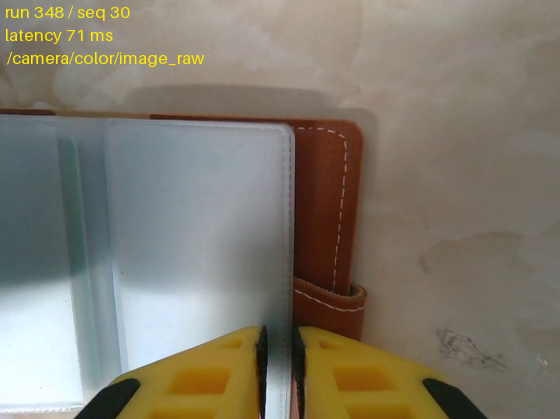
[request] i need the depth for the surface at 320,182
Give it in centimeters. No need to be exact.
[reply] 8 centimetres
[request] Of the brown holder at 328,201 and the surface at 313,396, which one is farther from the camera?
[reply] the brown holder at 328,201
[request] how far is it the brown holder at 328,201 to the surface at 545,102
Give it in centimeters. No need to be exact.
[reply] 5 centimetres
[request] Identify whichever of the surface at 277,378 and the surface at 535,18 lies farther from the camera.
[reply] the surface at 277,378
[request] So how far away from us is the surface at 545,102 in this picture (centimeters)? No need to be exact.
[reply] 7 centimetres
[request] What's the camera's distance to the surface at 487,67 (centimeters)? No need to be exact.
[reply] 7 centimetres
